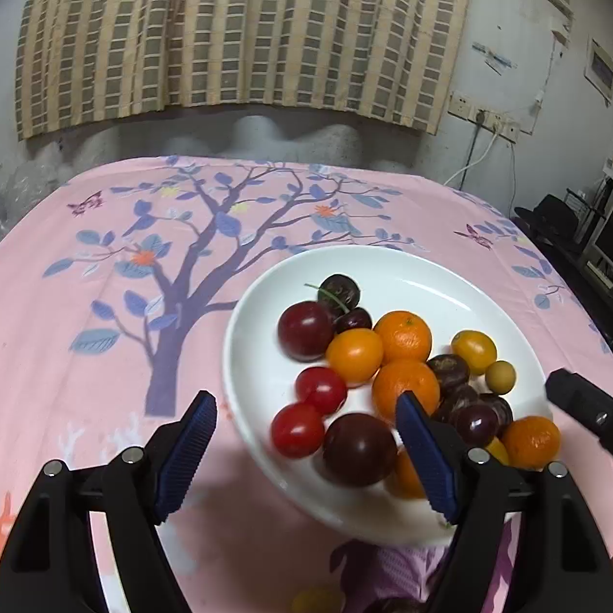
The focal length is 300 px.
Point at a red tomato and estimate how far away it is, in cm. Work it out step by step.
Pixel: (321, 387)
Edge pixels: (299, 374), (343, 403)
Apparent size = sqrt((343 - 299)^2 + (403 - 374)^2) = 53 px
Real size ≈ 3.0 cm
Distance = focal length * real size / apparent size = 300 * 3.0 / 53 = 17.0 cm
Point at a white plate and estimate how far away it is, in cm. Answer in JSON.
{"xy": [259, 374], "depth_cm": 18.9}
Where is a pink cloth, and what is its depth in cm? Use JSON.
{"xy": [86, 334], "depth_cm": 19.7}
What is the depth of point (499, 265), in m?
0.372
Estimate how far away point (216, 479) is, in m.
0.148
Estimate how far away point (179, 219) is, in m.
0.329
